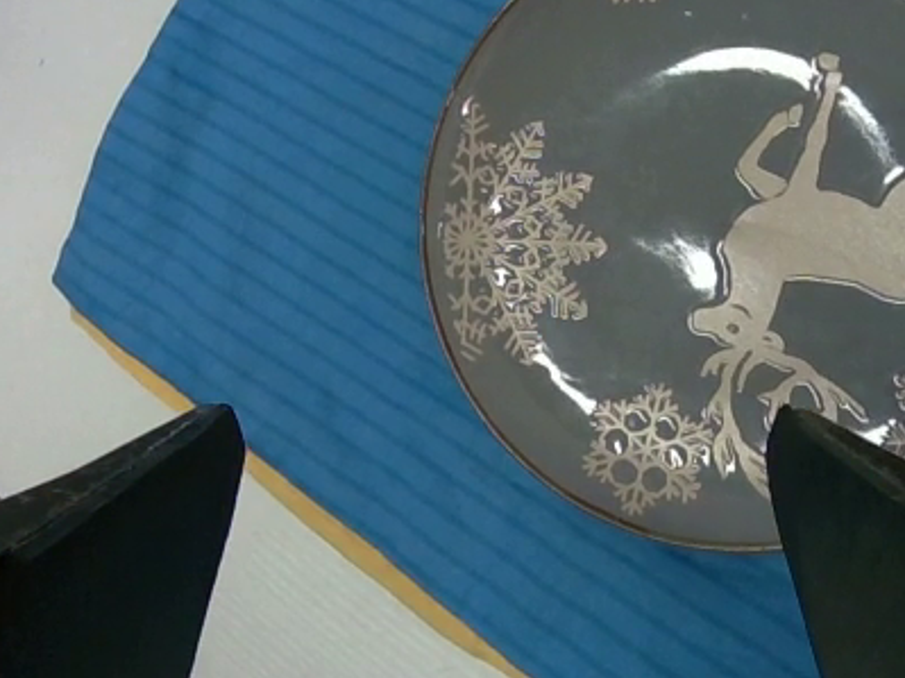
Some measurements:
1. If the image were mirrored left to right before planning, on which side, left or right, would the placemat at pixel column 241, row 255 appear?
right
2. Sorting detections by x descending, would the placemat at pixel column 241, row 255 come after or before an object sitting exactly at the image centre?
after
